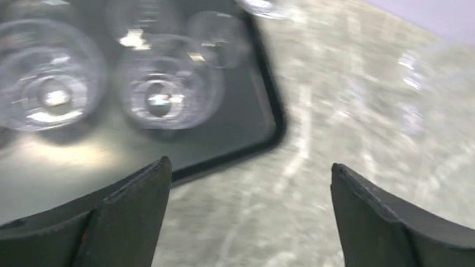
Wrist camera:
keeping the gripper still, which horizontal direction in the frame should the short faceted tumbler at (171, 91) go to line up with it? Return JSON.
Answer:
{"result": "right"}
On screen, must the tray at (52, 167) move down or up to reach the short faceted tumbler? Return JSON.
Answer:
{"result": "up"}
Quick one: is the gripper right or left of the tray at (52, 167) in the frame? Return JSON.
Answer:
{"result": "right"}
